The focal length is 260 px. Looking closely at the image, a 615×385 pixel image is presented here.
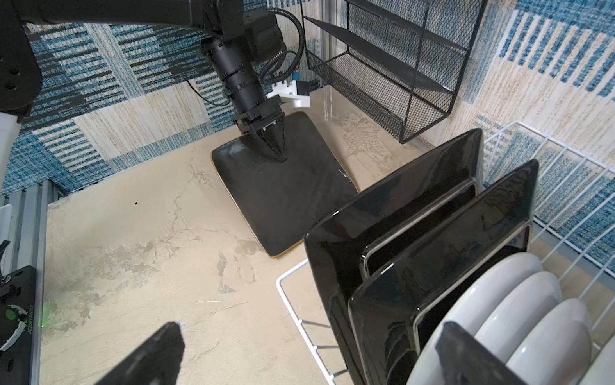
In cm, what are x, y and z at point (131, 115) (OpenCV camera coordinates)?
(-40.1, -16.5, 60.7)

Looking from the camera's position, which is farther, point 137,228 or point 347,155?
point 347,155

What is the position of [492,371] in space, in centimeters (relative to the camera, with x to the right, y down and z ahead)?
(5.0, 4.5, 7.0)

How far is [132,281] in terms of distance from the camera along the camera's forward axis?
1.420 ft

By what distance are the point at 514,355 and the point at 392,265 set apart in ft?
0.33

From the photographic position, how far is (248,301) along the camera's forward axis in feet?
1.31

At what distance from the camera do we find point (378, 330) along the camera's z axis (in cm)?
18.2

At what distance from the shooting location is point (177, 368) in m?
0.10

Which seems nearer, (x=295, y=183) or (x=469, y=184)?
(x=469, y=184)

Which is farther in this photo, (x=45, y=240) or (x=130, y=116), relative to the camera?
(x=130, y=116)

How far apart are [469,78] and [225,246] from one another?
0.51 meters

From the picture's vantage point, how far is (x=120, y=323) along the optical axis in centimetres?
39.2

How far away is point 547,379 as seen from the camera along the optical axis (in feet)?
0.55

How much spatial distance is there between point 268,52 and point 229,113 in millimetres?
330

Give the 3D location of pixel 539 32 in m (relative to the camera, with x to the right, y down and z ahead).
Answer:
(0.323, -0.207, 0.359)

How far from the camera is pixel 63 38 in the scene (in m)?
0.48

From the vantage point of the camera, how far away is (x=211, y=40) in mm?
383

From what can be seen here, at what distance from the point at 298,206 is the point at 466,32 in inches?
15.22

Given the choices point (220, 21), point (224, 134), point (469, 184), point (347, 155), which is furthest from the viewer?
point (224, 134)

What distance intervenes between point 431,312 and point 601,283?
0.39m

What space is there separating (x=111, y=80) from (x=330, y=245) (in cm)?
60.1

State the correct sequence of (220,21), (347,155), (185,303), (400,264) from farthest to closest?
(347,155) → (185,303) → (220,21) → (400,264)

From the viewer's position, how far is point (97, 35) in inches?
19.69
